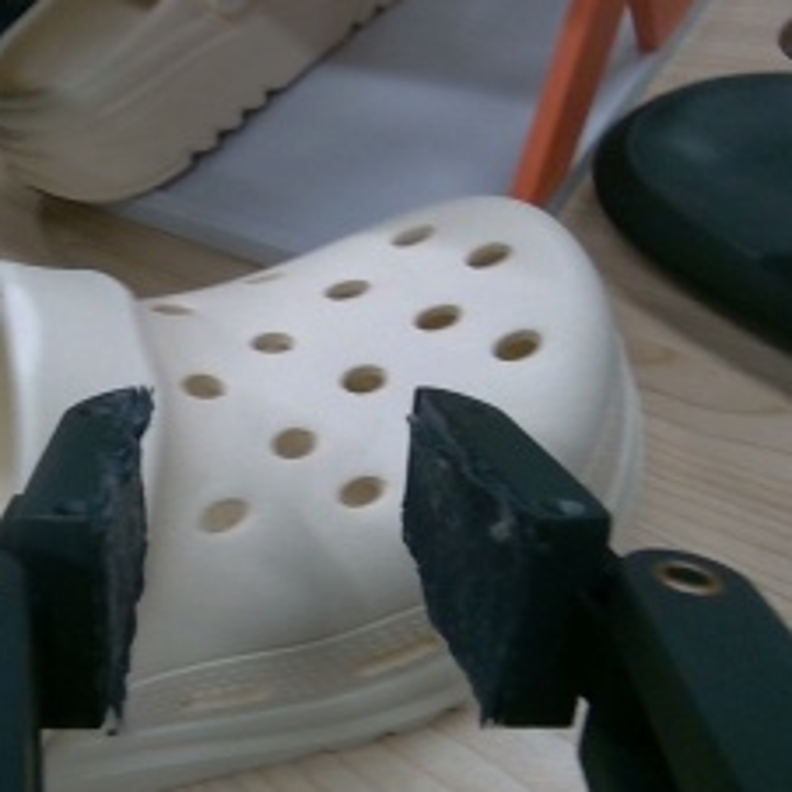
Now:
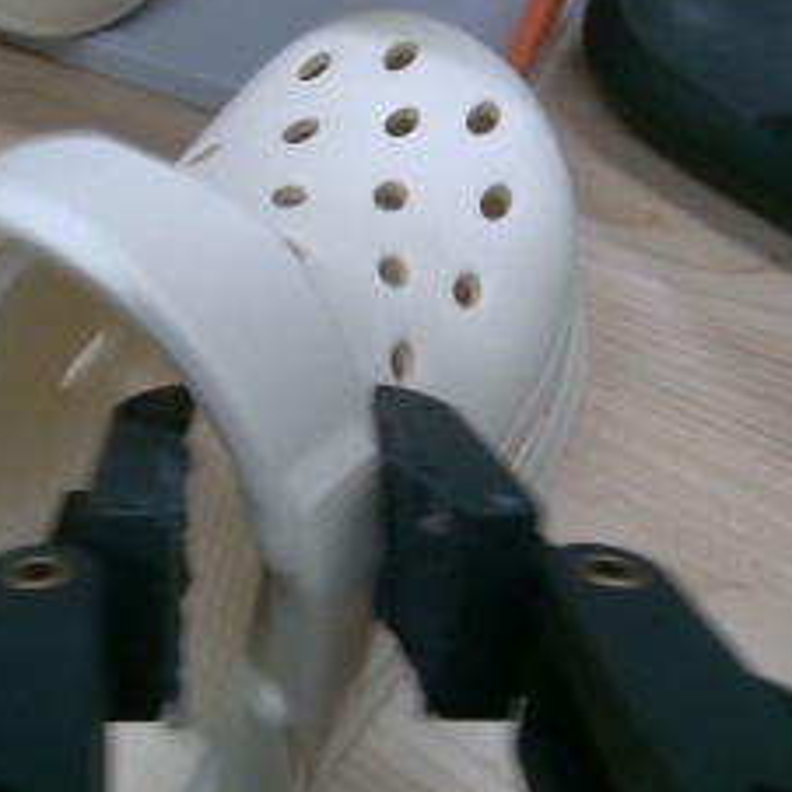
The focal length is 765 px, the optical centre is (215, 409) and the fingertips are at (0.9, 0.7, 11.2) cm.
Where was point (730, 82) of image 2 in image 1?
[735, 223]
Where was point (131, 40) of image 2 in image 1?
[174, 199]
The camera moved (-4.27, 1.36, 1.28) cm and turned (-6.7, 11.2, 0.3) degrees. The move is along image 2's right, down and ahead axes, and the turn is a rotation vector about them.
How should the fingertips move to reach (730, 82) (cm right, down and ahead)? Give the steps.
In image 1: (735, 223)
Lens distortion: small
With the camera's turn undone = (735, 223) rotated by (6.7, -11.2, -0.3) degrees = (552, 148)
Shift in x = 552 - 730 = -178 px
Pixels from centre = 552 - 215 = 337 px
Depth = (focal length · move right - pixels from centre · move ahead) / shift = (765 · (-4.27) - 337 · 1.28) / (-178) = (-3266.55 - 431.36) / (-178) = -3697.91 / (-178) = 20.8 cm
Right of the camera ≈ 14.2 cm
Down from the camera ≈ -9.0 cm
From the fingertips = (right, down, depth) - fingertips = (14.2, -9.0, 20.8) - (0.9, 0.7, 11.2) = (13.3, -9.7, 9.6) cm
If I closed now, would that point be between the fingertips? no
